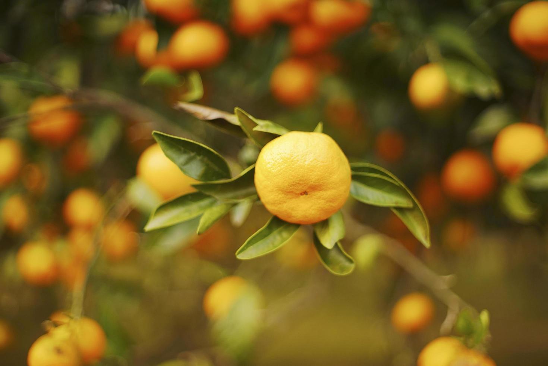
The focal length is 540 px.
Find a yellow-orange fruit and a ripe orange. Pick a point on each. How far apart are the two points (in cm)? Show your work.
Yellow-orange fruit: at (163, 174), depth ≈ 44.3 cm
Ripe orange: at (302, 177), depth ≈ 31.6 cm
Gap across the image ≈ 10.8 cm
Depth gap = 44.3 − 31.6 = 12.7 cm
Distance = √(gap across the image² + depth gap²) = √(10.8² + 12.7²) = 16.7 cm
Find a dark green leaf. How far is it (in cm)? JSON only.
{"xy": [193, 157], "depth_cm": 35.7}
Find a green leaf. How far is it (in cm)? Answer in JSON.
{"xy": [403, 213], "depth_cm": 35.3}
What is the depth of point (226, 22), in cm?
53.2
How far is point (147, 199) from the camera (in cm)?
46.3
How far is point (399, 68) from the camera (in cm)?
56.4
